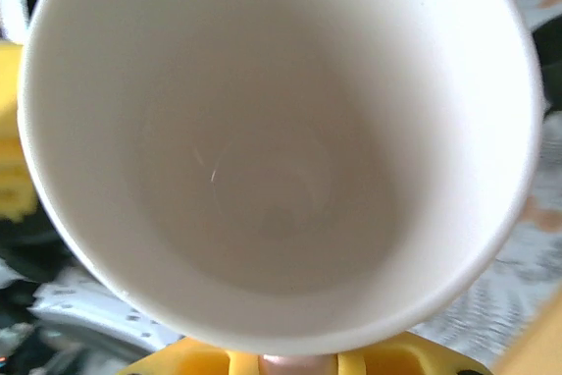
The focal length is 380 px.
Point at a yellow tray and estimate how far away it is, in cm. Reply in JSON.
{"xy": [553, 368], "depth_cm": 30.5}
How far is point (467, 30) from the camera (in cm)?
6.6
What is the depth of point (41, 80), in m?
0.064
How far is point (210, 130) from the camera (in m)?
0.114
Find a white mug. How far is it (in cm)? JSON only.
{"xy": [281, 140], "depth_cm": 12.9}
